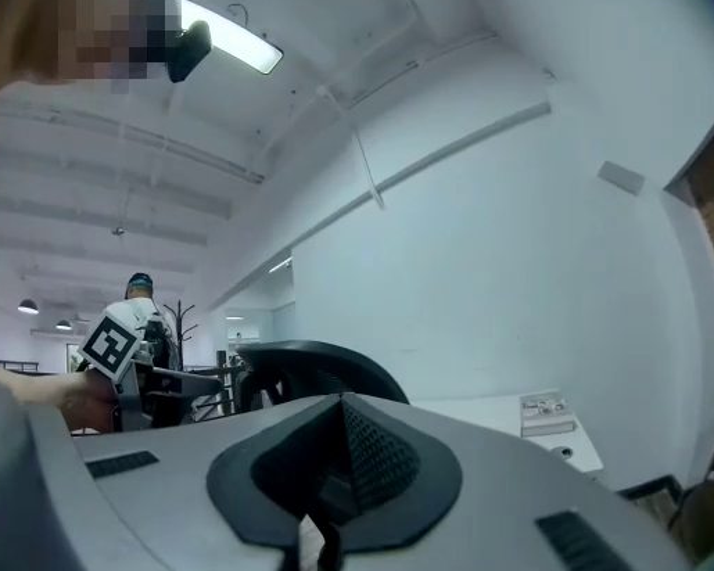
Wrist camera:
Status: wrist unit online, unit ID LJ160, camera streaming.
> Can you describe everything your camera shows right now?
I'm looking across a white room with a beamed ceiling and a bright light overhead, with part of a grey and black device filling the bottom of my view. A person in a white top and a dark cap is in the background on the left, near a square black-and-white marker and a coat stand. A black chair back is in the middle, and a white surface with a small box-like item on it stands against the wall on the right.
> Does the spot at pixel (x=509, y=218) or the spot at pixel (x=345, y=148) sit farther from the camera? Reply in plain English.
It would be the spot at pixel (x=345, y=148).
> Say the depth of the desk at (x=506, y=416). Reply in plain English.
Somewhere near 64 centimeters.
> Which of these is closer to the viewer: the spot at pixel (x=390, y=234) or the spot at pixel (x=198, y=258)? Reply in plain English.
It's the spot at pixel (x=390, y=234).
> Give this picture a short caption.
A wide-angle view of a white room, with a person in a cap beyond a grey and black device.
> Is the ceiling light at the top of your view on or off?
It's on.
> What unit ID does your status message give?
LJ160
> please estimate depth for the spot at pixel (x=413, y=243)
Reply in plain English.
That's 125 centimeters.
